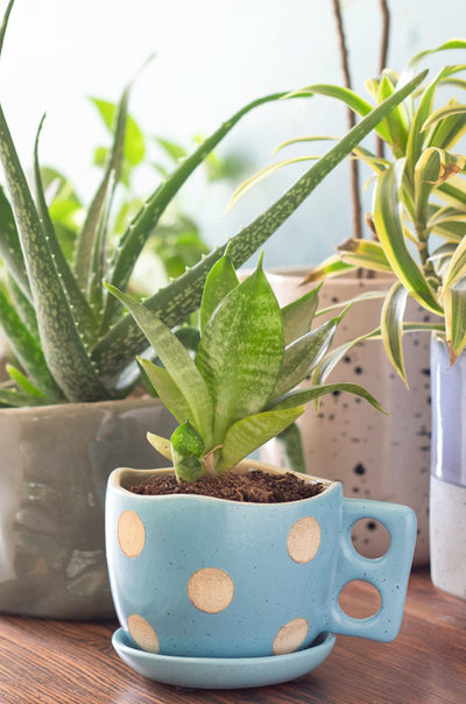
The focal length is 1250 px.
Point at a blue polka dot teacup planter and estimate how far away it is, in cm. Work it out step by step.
Position in the image: (246, 569)
Opposite edges: (108, 567), (407, 574)
Size in the image = √((407 - 108)² + (574 - 567)²) = 299 px
True size ≈ 12.9 cm
Depth = focal length · true size / size in the image = 1250 · 12.9 / 299 = 53.9 cm
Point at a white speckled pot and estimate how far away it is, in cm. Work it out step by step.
Position in the image: (361, 426)
Opposite edges: (343, 279), (415, 563)
Size in the image = √((415 - 343)² + (563 - 279)²) = 293 px
True size ≈ 17.3 cm
Depth = focal length · true size / size in the image = 1250 · 17.3 / 293 = 73.8 cm
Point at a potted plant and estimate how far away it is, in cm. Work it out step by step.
Position in the image: (235, 514)
Opposite edges: (225, 255), (242, 685)
Size in the image = √((242 - 225)² + (685 - 255)²) = 430 px
True size ≈ 18.7 cm
Depth = focal length · true size / size in the image = 1250 · 18.7 / 430 = 54.4 cm
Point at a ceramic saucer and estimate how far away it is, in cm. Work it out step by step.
Position in the image: (221, 666)
Opposite edges: (121, 659), (317, 666)
Size in the image = √((317 - 121)² + (666 - 659)²) = 196 px
True size ≈ 8.5 cm
Depth = focal length · true size / size in the image = 1250 · 8.5 / 196 = 54.2 cm
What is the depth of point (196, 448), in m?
0.54
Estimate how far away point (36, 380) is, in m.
0.67
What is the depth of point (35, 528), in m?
0.64
